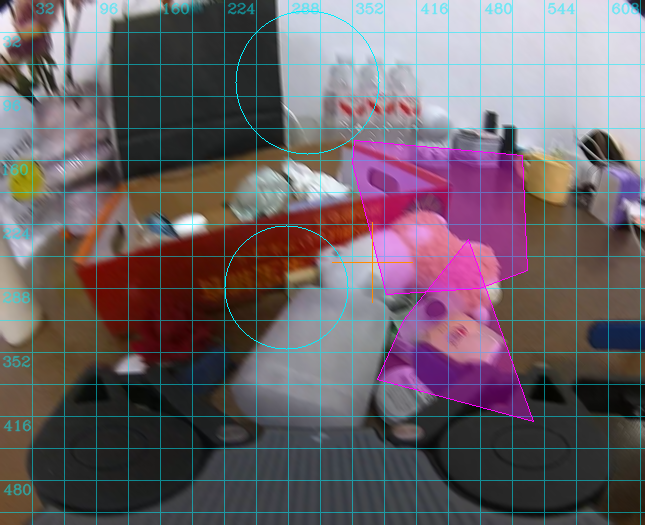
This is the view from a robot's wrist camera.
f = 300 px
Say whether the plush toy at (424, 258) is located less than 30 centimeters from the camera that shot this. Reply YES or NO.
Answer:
YES
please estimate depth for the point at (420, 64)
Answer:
~51.3 centimeters
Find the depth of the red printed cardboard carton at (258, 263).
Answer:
~22.2 centimeters
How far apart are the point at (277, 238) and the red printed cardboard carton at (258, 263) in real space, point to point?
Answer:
~2.4 centimeters
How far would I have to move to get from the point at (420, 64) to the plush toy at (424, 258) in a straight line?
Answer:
~55.0 centimeters
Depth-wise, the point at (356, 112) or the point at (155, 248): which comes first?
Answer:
the point at (155, 248)
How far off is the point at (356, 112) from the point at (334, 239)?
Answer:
~36.3 centimeters
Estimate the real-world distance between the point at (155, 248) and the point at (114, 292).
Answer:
~5.0 centimeters
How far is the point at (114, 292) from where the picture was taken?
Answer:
~18.3 centimeters
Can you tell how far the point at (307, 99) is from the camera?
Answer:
~50.0 centimeters
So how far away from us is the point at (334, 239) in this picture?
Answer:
~23.7 centimeters
